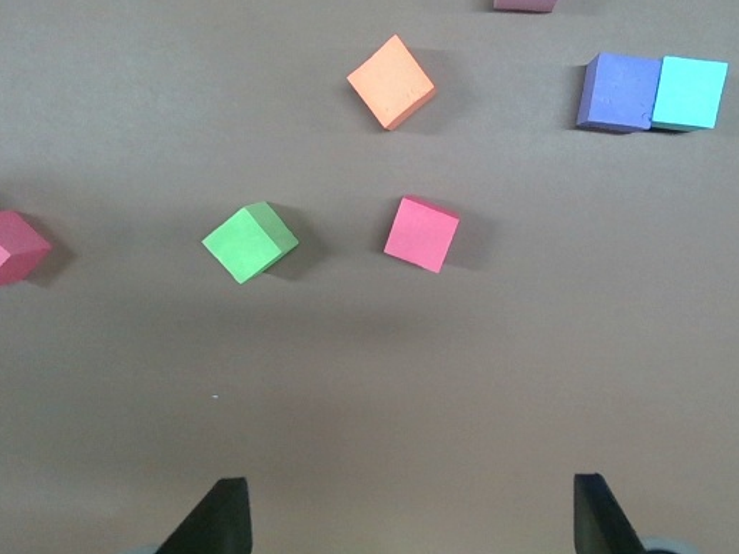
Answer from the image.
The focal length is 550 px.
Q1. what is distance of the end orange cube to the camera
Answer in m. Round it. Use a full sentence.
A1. In this image, the depth of the end orange cube is roughly 0.52 meters.

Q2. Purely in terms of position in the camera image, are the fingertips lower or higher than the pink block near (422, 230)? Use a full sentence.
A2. The fingertips are lower in the camera image.

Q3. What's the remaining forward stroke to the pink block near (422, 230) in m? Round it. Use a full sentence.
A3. Counting only the direction the gripper points, the pink block near (422, 230) is ahead of the jaw tips by 0.41 meters.

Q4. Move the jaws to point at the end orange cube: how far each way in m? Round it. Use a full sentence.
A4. Lining up the fingers on the end orange cube means moving them 0.04 meters to the left and 0.21 meters up.

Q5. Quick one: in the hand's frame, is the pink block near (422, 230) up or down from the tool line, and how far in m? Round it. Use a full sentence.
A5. In the wrist view, the vertical jog that puts the tool tip in line with the pink block near (422, 230) is 0.07 meters up.

